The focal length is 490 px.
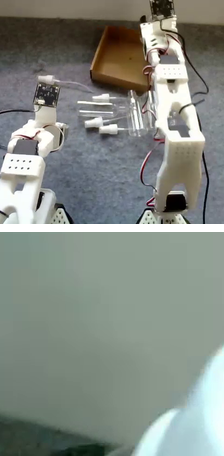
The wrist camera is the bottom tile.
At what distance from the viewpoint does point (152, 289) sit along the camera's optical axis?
24.8cm

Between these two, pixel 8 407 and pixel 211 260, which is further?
pixel 8 407

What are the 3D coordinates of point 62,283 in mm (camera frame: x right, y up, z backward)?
(-25, 31, -262)

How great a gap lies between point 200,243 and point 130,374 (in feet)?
0.304

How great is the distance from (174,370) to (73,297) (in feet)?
0.225

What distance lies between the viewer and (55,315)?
0.275 m

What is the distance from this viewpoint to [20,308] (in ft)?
0.915

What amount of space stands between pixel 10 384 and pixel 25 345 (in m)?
0.036

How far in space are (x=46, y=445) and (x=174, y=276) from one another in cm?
14.2

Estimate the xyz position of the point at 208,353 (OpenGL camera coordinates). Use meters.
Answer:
(0.052, -0.005, -0.262)

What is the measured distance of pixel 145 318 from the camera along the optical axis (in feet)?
0.852

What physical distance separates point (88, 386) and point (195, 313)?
0.284 feet

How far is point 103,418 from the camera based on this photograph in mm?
313

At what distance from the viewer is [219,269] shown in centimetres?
23.2

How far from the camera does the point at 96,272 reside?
0.252m

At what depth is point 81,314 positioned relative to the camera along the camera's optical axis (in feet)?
0.884

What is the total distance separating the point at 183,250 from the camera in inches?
9.09

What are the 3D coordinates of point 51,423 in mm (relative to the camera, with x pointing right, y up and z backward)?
(-39, -52, -327)

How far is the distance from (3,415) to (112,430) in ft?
0.235
